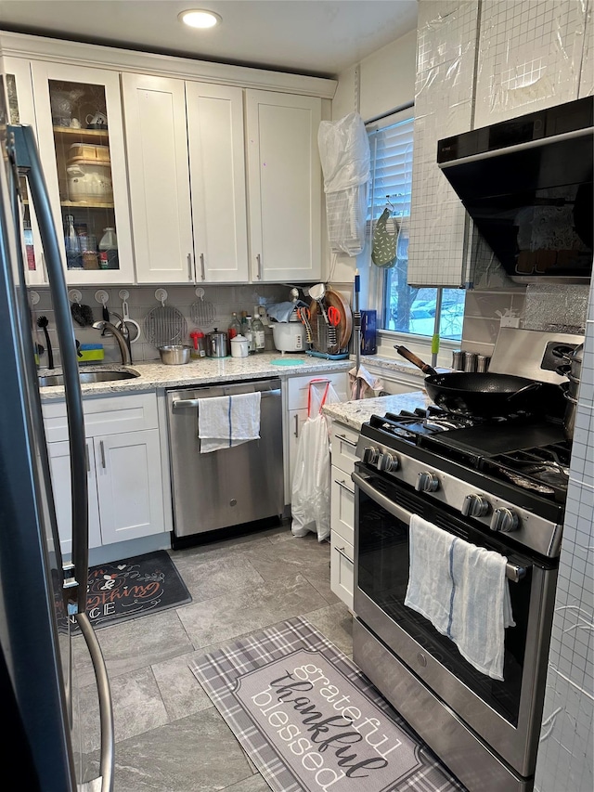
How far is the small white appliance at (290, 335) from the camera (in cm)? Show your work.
Endpoints: (272, 337), (306, 337)
Real size ≈ 20.5 cm
Size in pixels = 306 - 272 = 34 px
Focal length ≈ 530 px
Depth = focal length * real size / size in pixels = 530 * 20.5 / 34 = 319.6 cm
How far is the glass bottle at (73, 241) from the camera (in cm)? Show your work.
Endpoints: (69, 214), (75, 268)
Real size ≈ 27.6 cm
Size in pixels = sqrt((75 - 69)^2 + (268 - 214)^2) = 54 px
Depth = focal length * real size / size in pixels = 530 * 27.6 / 54 = 270.9 cm
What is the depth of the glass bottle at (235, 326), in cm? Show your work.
Endpoints: (233, 312), (233, 338)
Real size ≈ 16.7 cm
Size in pixels = 338 - 312 = 26 px
Depth = focal length * real size / size in pixels = 530 * 16.7 / 26 = 340.4 cm
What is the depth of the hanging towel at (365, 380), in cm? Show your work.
Endpoints: (360, 364), (360, 399)
Real size ≈ 19.1 cm
Size in pixels = 399 - 364 = 35 px
Depth = focal length * real size / size in pixels = 530 * 19.1 / 35 = 289.2 cm
